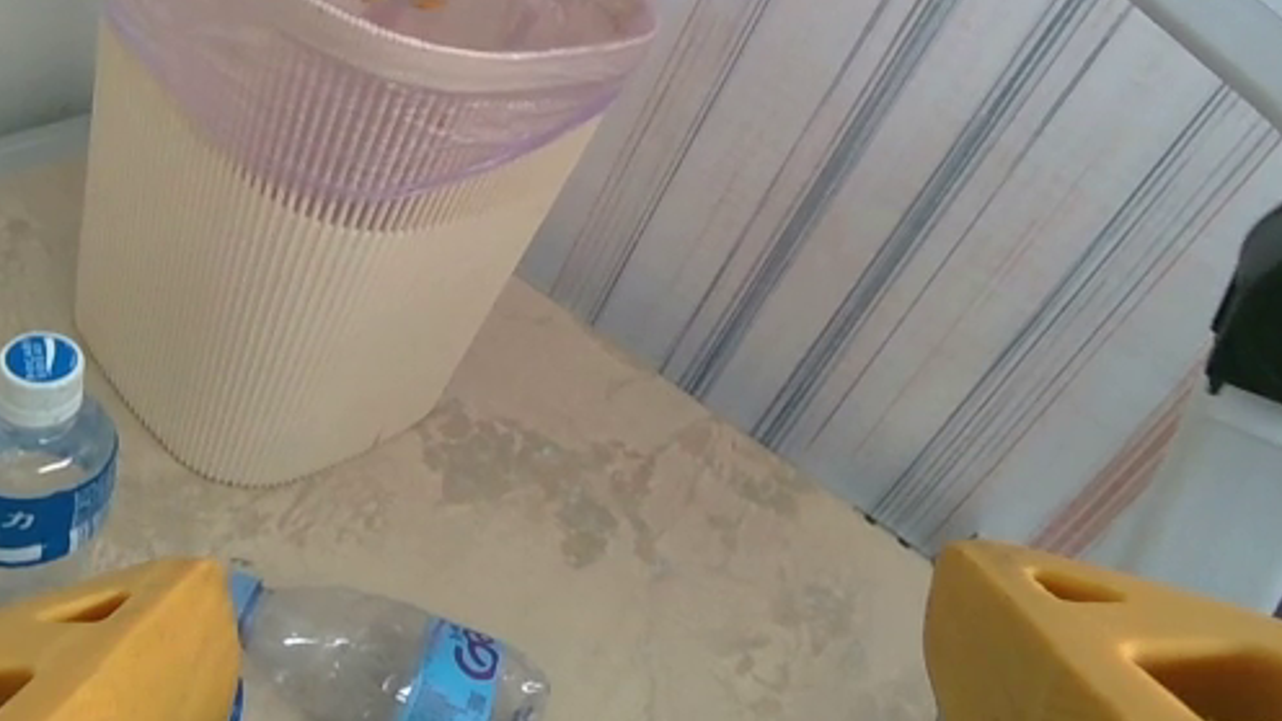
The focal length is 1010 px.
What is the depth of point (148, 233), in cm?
49.8
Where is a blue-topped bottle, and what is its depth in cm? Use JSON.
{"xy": [32, 448], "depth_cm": 37.8}
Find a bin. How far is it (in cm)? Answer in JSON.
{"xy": [324, 184], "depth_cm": 43.2}
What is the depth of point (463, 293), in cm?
53.8
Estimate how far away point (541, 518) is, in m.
0.633
